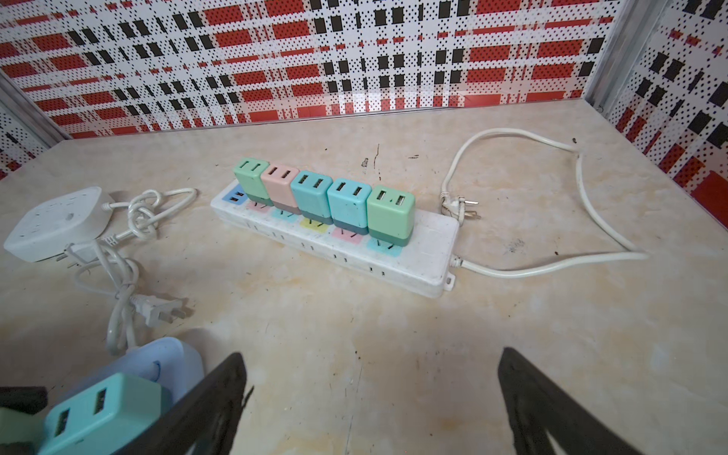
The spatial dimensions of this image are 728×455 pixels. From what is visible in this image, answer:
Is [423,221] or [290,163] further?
[290,163]

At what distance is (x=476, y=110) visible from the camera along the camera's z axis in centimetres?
46.8

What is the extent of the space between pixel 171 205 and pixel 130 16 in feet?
1.200

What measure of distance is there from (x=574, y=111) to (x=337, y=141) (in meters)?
0.406

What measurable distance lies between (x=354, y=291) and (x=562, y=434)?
202 mm

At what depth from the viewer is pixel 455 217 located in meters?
0.278

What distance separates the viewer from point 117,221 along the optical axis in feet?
1.254

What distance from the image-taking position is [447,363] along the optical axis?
208 mm

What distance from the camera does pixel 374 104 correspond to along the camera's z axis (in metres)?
0.556

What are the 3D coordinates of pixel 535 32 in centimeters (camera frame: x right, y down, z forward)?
(29.9, -31.6, 43.5)

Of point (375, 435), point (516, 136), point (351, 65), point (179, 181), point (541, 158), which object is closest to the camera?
point (375, 435)

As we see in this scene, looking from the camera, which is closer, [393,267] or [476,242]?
[393,267]

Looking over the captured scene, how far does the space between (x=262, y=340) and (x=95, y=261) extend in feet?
0.867

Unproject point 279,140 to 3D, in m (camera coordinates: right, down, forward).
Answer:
(-0.159, -0.152, 0.480)

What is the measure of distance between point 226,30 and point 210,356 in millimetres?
529

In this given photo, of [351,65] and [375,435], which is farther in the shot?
[351,65]

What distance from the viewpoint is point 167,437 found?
6.4cm

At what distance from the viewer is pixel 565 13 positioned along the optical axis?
1.353ft

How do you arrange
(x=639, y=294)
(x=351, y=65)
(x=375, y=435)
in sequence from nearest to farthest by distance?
1. (x=375, y=435)
2. (x=639, y=294)
3. (x=351, y=65)

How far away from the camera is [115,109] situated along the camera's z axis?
1.962 feet

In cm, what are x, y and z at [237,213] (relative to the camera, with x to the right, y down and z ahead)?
(-15.5, -1.6, 31.5)

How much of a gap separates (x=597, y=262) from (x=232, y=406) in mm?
316

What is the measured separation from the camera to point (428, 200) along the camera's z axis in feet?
1.082
